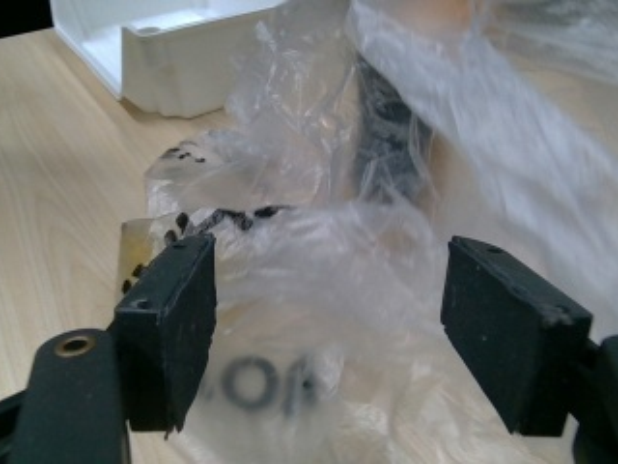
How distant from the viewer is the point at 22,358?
7.94 inches

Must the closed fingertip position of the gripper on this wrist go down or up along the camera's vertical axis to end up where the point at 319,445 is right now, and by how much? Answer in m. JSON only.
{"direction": "down", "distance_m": 0.081}

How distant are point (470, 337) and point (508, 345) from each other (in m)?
0.01

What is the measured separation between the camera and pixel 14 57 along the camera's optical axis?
475 mm

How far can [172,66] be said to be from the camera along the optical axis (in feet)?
1.06

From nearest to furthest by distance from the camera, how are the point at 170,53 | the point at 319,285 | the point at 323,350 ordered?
the point at 323,350 → the point at 319,285 → the point at 170,53

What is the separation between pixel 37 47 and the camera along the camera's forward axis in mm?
496

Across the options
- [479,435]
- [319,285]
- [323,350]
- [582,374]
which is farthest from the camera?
[319,285]

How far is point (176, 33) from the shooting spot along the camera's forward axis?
309 millimetres

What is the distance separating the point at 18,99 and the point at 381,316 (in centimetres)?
41.0

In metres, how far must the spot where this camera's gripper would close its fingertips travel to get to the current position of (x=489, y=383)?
0.05

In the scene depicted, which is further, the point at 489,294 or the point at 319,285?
the point at 319,285

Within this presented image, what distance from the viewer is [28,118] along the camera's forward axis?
1.215 ft

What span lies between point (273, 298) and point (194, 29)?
22.3cm

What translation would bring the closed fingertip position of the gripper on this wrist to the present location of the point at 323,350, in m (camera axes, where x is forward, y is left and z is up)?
(0.088, -0.003, -0.050)

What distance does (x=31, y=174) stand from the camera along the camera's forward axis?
12.15 inches

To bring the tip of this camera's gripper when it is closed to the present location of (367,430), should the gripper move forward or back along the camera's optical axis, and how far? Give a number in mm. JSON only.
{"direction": "forward", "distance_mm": 62}

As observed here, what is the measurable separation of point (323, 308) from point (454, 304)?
0.406ft

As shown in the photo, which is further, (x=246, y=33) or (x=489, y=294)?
(x=246, y=33)

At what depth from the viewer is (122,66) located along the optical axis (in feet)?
1.10

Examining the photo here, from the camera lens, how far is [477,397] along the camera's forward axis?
0.18 m

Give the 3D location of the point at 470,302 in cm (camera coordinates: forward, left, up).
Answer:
(9.0, -3.4, -1.5)

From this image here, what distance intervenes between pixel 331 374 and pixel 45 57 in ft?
1.65

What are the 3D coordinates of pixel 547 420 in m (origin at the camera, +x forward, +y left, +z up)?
(0.073, -0.041, -0.032)

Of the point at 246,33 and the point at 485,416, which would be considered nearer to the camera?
the point at 485,416

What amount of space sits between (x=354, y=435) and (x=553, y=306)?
0.418 ft

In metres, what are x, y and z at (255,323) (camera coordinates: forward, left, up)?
(0.211, 0.027, -0.046)
